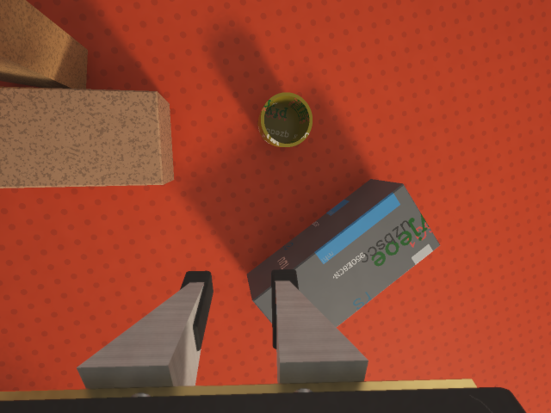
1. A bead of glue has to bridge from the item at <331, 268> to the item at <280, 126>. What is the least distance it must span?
5.5 centimeters
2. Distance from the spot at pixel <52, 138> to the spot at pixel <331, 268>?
16.4 centimeters
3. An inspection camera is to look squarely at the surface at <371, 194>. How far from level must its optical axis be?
0°
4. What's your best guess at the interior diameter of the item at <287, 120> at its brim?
2.7 centimeters
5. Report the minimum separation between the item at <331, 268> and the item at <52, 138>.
8.3 centimeters
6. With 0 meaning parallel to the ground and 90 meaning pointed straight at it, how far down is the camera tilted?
76°
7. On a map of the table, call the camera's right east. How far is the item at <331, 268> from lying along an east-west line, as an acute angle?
36°
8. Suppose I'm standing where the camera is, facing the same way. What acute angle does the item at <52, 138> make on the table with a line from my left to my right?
0°
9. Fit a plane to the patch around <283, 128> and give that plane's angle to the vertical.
90°
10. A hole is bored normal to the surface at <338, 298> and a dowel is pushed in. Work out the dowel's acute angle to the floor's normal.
0°
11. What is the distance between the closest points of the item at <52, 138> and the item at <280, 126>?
5.4 centimeters
